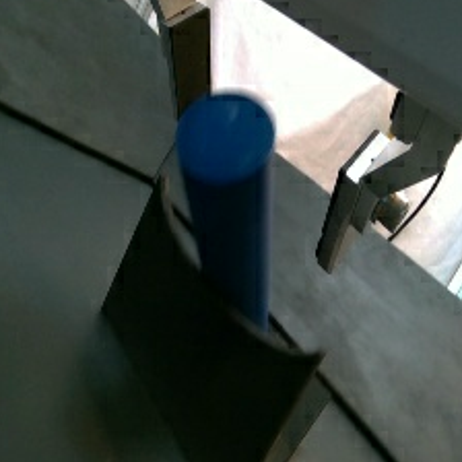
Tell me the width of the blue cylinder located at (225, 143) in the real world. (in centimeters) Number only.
3.3
